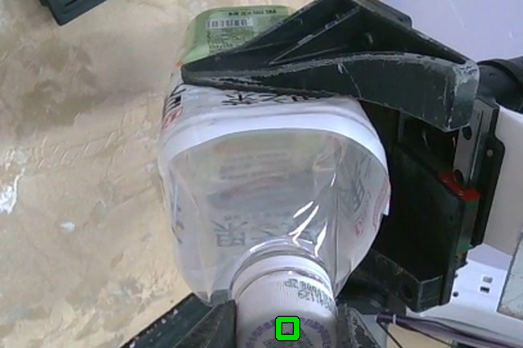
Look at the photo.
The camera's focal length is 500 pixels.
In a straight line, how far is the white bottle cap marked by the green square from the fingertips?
1.3 cm
